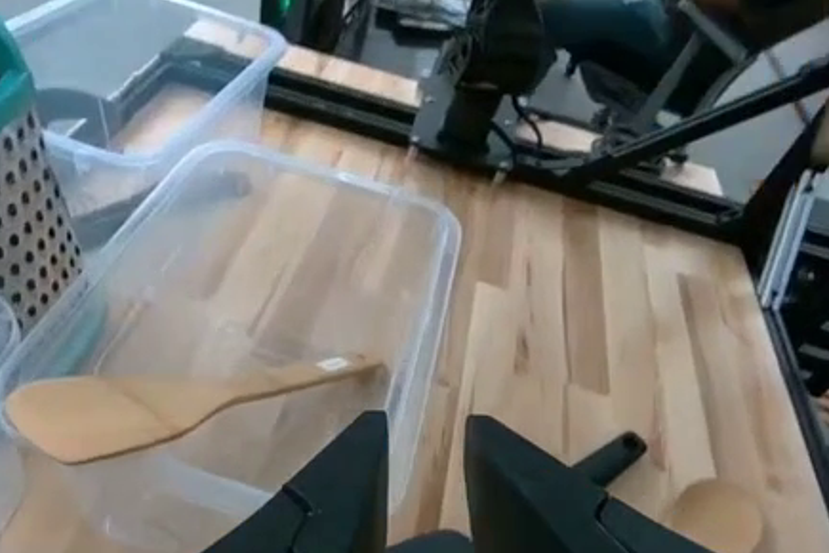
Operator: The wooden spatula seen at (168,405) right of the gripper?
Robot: Nope.
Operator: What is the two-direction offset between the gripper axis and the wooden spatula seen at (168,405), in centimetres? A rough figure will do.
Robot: Left by 11 cm, then down by 7 cm.
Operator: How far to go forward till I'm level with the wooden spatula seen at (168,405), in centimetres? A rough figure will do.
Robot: 17 cm.
